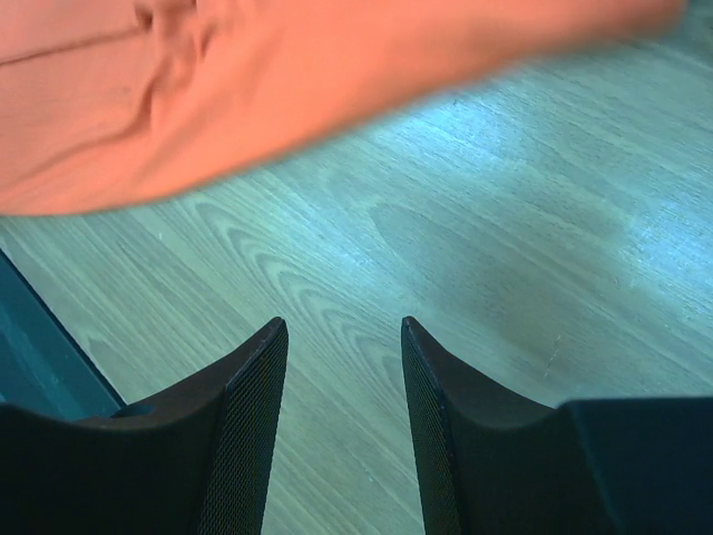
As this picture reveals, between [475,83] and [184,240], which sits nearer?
[475,83]

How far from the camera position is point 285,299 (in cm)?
28.1

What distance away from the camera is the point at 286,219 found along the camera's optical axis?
0.907 ft

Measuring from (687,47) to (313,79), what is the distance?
181mm

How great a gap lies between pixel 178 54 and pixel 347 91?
143 mm

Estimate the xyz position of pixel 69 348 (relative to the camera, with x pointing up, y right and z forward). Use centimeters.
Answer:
(-7.2, -26.8, 39.9)

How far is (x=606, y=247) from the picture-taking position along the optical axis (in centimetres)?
19.7

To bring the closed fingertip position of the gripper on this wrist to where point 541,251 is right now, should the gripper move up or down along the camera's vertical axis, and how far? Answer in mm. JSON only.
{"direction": "up", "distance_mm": 29}

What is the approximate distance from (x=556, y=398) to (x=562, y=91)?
0.476 ft

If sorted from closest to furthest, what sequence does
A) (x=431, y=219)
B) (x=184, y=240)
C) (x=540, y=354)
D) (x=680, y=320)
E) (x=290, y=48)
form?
(x=680, y=320)
(x=540, y=354)
(x=431, y=219)
(x=290, y=48)
(x=184, y=240)

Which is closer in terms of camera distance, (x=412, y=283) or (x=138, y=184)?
(x=412, y=283)

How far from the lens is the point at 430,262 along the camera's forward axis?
235mm

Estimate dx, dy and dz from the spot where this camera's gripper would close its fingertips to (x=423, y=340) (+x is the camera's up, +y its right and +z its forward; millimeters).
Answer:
(0, 24, -30)

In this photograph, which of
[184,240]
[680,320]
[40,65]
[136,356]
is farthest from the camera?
[40,65]

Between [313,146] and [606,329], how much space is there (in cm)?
18.6

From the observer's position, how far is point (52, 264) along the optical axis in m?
0.402

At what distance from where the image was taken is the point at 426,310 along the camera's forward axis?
0.238 metres

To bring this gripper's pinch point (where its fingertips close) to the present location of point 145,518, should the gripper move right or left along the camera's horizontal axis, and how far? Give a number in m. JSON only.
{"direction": "left", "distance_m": 0.023}

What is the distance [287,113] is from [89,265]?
0.239 metres

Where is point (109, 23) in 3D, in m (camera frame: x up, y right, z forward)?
(0.191, -0.194, 0.336)

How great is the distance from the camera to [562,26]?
0.614 ft

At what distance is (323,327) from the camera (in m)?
0.269

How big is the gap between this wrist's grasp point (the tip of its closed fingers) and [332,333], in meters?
0.120

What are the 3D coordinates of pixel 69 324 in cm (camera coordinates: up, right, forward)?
(-5.0, -26.5, 39.6)

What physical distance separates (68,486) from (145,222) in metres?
0.329

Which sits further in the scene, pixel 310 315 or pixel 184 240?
pixel 184 240

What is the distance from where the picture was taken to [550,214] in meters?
0.207
